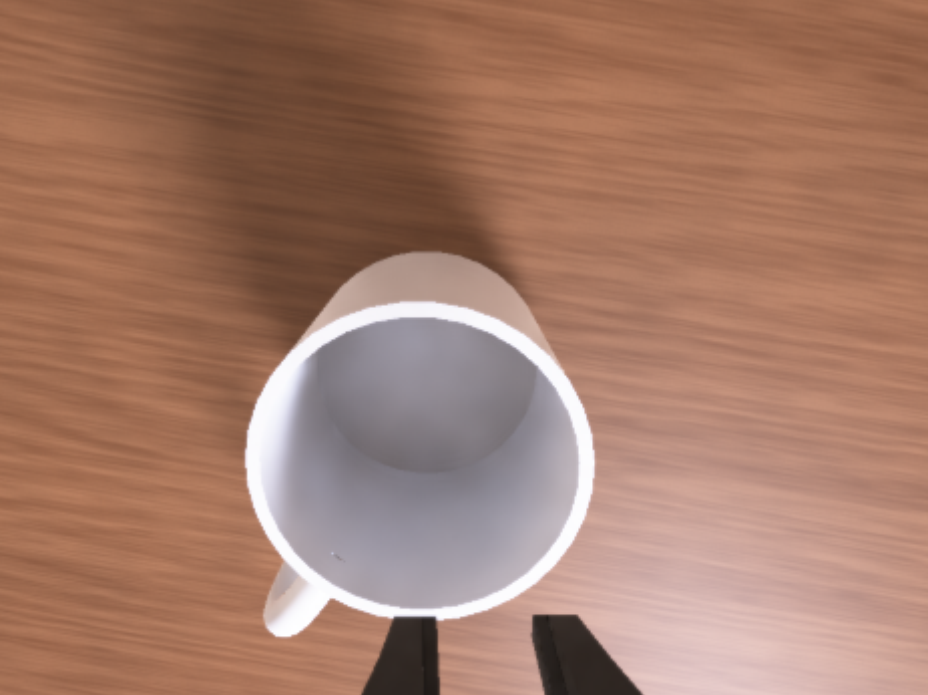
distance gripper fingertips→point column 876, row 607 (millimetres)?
203 millimetres
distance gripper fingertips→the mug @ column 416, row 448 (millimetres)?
117 millimetres
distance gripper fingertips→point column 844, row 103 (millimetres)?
180 millimetres
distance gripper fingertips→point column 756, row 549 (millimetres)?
165 millimetres
